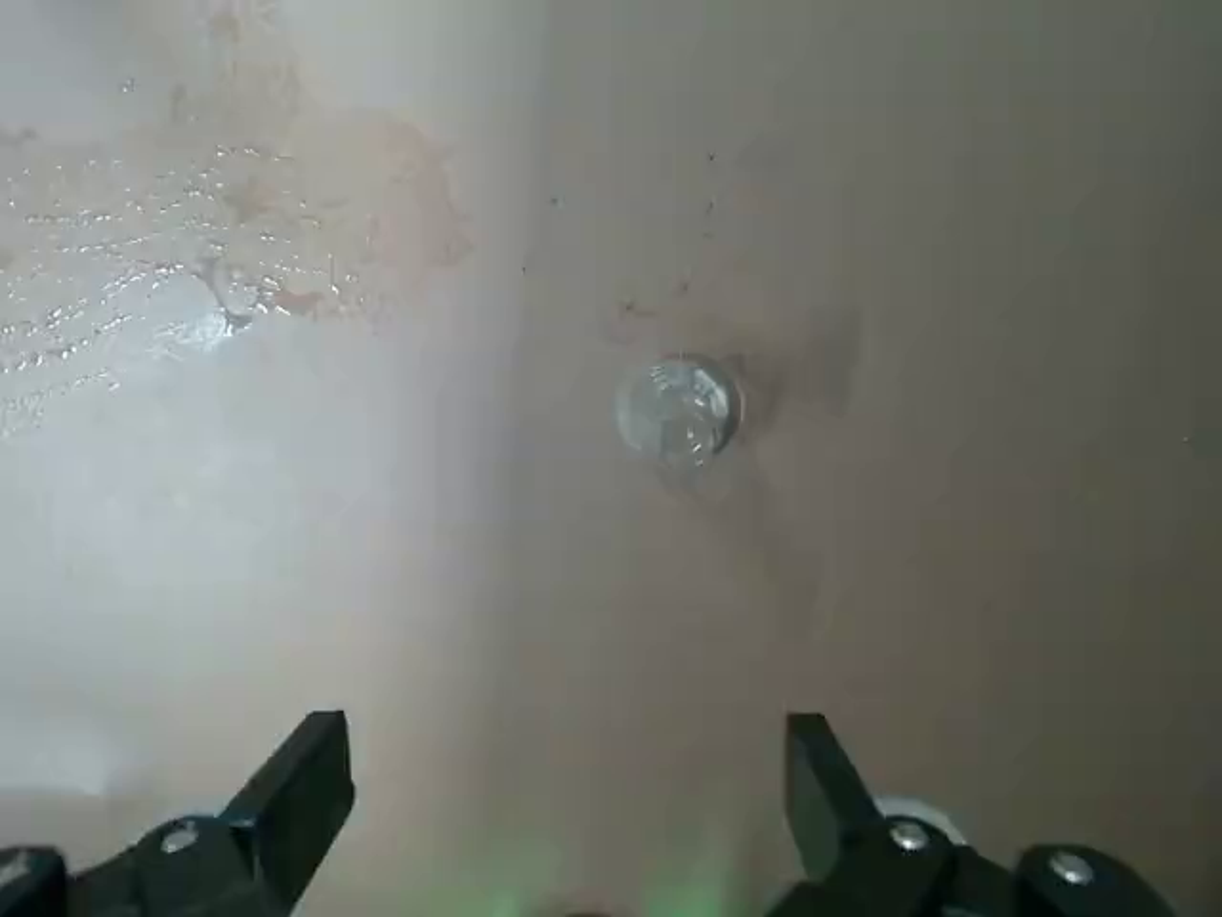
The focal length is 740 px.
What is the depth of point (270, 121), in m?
0.56
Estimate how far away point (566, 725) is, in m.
0.65
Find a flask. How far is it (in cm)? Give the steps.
Location: (676, 411)
Edge pixels: (621, 385), (734, 431)
Size in pixels = sqrt((734 - 621)^2 + (431 - 385)^2) = 122 px
Real size ≈ 9.7 cm
Distance = focal length * real size / size in pixels = 740 * 9.7 / 122 = 58.8 cm
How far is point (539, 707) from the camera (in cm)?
64.4
